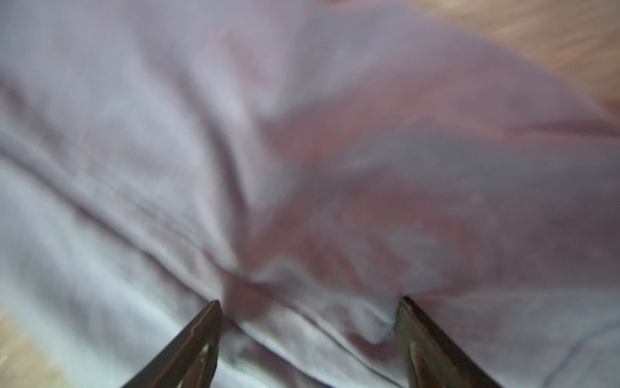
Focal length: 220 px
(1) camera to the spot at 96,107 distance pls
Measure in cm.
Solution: I'd say 10.3 centimetres.
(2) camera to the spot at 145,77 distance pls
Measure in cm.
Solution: I'd say 9.7 centimetres.
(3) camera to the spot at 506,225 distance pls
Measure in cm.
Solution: I'd say 8.0 centimetres.
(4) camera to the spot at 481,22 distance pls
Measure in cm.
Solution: I'd say 7.2 centimetres.
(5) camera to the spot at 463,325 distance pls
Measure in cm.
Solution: I'd say 8.8 centimetres.
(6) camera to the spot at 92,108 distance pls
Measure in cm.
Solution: I'd say 10.3 centimetres.
